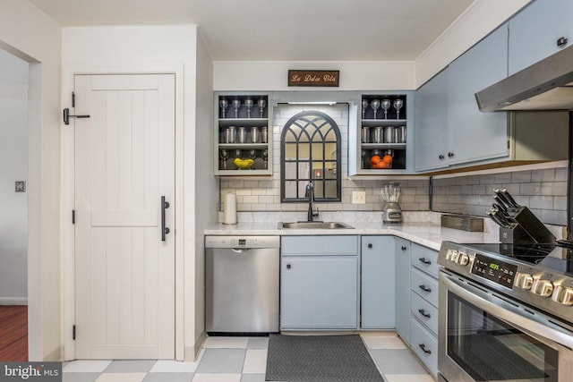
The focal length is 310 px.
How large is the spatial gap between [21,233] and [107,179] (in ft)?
6.08

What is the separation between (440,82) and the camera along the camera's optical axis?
2.33 metres

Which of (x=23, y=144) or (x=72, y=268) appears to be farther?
(x=23, y=144)

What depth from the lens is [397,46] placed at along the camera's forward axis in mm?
2582

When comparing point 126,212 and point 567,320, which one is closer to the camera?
point 567,320

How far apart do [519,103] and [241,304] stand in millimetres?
2225

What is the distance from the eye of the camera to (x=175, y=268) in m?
2.21

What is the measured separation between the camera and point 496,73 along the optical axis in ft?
5.57

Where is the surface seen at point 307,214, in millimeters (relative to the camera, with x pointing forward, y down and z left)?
(3070, 232, -210)

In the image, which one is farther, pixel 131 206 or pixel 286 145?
pixel 286 145

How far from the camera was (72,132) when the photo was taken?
7.17ft

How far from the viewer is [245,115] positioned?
9.70 feet

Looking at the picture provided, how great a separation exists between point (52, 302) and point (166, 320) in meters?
0.77

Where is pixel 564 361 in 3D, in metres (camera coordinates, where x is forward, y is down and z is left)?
(0.98, 0.54, -0.88)

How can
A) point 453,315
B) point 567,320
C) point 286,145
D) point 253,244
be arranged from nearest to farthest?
1. point 567,320
2. point 453,315
3. point 253,244
4. point 286,145

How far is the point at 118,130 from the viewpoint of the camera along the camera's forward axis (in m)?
2.19

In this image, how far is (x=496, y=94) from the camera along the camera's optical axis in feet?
4.77

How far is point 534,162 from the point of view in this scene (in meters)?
1.76

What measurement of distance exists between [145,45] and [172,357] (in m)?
2.24

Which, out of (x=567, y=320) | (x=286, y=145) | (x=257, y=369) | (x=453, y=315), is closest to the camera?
(x=567, y=320)

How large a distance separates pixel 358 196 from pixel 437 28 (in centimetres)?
155

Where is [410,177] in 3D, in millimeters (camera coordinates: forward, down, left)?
(3025, -132, -1217)

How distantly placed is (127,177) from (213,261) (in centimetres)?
90
